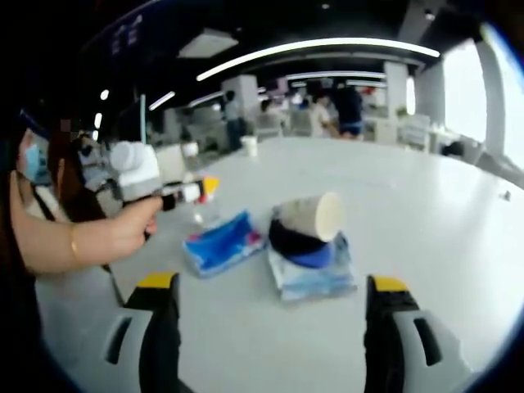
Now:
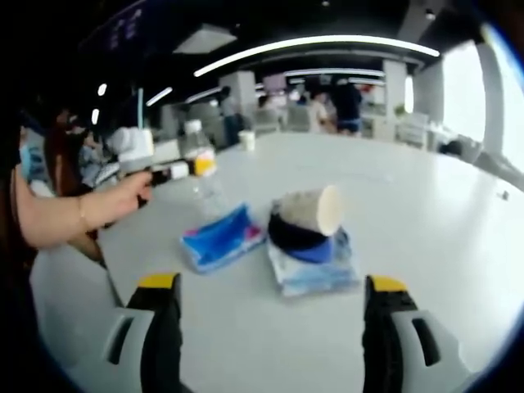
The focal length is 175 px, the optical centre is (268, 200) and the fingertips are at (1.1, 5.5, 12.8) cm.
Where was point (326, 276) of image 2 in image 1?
[324, 281]
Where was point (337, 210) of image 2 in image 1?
[336, 216]
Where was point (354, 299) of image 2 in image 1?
[352, 303]
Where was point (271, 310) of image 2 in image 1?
[270, 314]
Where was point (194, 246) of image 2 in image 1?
[196, 252]
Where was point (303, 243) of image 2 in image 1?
[302, 249]
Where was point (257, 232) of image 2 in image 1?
[258, 238]
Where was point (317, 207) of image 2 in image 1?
[315, 214]
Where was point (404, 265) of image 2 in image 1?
[403, 269]
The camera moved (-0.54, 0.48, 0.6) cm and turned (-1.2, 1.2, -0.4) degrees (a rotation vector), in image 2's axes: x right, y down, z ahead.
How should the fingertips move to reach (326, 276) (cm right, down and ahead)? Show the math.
Same point in image 1: (324, 281)
Lens distortion: too large to triangulate
Estimated depth ≈ 20.1 cm
Right of the camera ≈ 7.4 cm
Down from the camera ≈ 9.8 cm
Offset = (right, down, depth) − fingertips = (7.4, 9.8, 20.1) − (1.1, 5.5, 12.8) = (6.3, 4.3, 7.3) cm
If I closed now, would that point be between the fingertips? no
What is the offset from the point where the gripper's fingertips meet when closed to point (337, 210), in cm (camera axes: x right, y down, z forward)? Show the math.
Same point in image 1: (336, 216)
Lens distortion: small
Without the rotation = (336, 216) rotated by (1.2, -1.2, 0.4) degrees = (332, 213)
Shift in x = 332 − 337 = -5 px, too small to triangulate
Estimated depth ≈ 23.5 cm
Right of the camera ≈ 9.8 cm
Down from the camera ≈ 1.4 cm
Offset = (right, down, depth) − fingertips = (9.8, 1.4, 23.5) − (1.1, 5.5, 12.8) = (8.7, -4.1, 10.7) cm
If I closed now, would that point be between the fingertips? no
